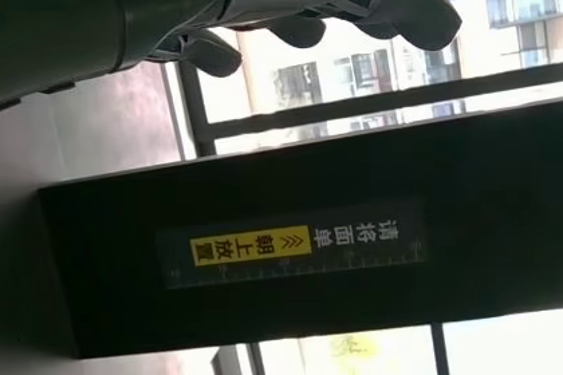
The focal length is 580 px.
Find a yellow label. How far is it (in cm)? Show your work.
Position in the image: (284, 241)
Edge pixels: (192, 252), (310, 239)
Size in pixels = √((310 − 192)² + (252 − 239)²) = 119 px
Physical size ≈ 8.3 cm
Distance = focal length × physical size / size in pixels = 580 × 8.3 / 119 = 40.5 cm
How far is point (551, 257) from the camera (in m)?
0.359
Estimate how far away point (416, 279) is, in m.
0.378
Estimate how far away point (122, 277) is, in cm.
40.9
